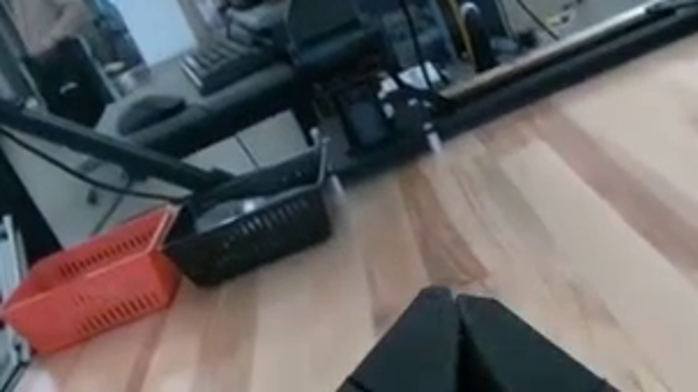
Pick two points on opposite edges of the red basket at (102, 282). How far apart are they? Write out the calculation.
True span ≈ 14.5 cm
Edges: (11, 325), (164, 257)
Span in pixels = √((164 − 11)² + (325 − 257)²) = 167 px
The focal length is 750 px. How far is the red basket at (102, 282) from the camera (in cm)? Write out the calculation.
Distance from the camera = focal length × true span / span in pixels = 750 × 14.5 / 167 = 65.1 cm
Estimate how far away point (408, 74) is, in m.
0.831
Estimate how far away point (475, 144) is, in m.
0.713
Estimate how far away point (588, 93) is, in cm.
71.7
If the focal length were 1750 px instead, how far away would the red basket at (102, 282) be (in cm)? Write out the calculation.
Distance from the camera = focal length × true span / span in pixels = 1750 × 14.5 / 167 = 151.9 cm
